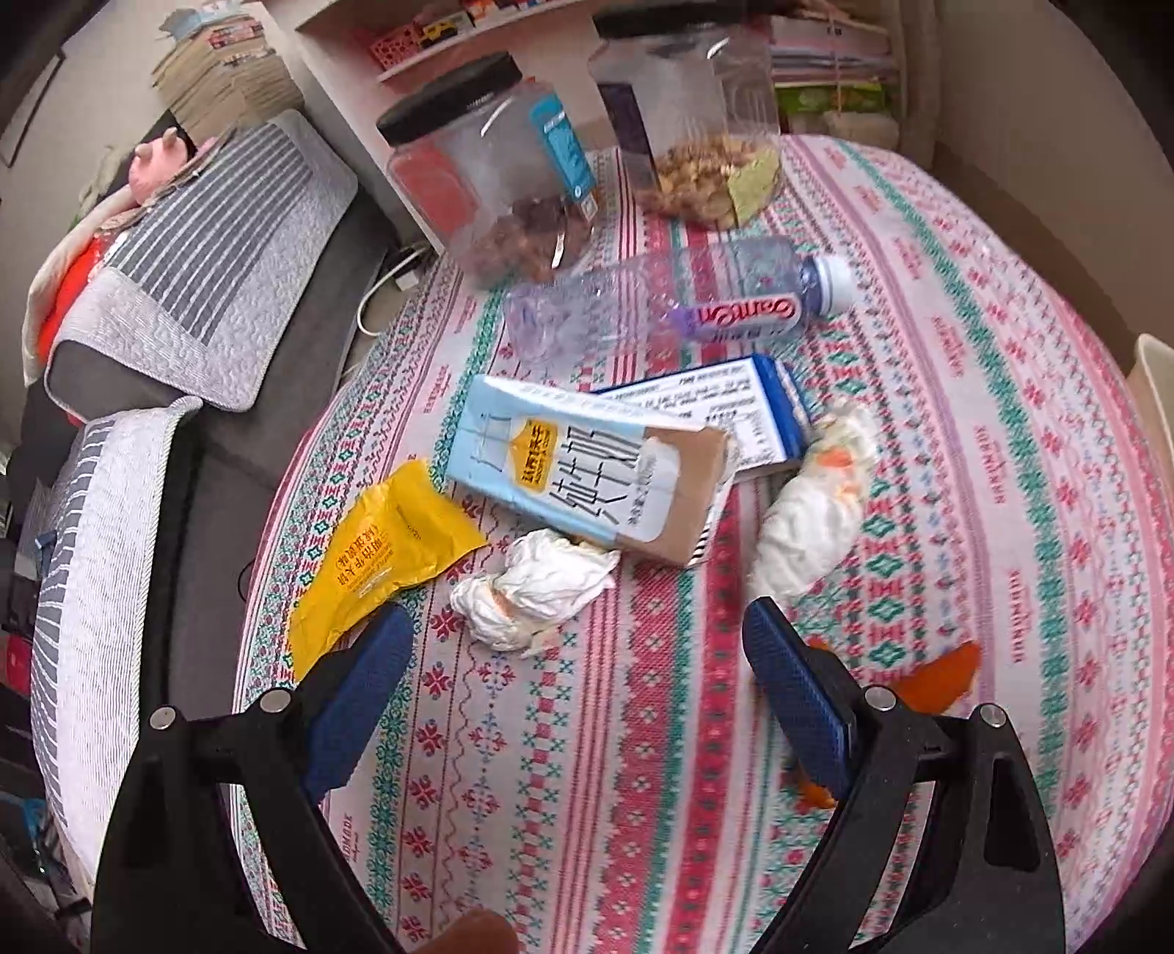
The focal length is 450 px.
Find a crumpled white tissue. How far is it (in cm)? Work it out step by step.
Position in the image: (533, 588)
Opposite edges: (510, 546), (565, 621)
Apparent size = sqrt((565 - 510)^2 + (621 - 546)^2) = 93 px
Actual size ≈ 3.5 cm
Distance = focal length * actual size / apparent size = 450 * 3.5 / 93 = 16.9 cm
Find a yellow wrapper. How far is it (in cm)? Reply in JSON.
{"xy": [382, 547], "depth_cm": 22.6}
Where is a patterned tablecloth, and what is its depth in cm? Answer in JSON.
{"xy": [646, 771], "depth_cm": 14.8}
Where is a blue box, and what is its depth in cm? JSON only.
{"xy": [705, 401], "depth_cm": 19.0}
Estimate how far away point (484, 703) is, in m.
0.179
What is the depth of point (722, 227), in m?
0.258
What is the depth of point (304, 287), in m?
0.625
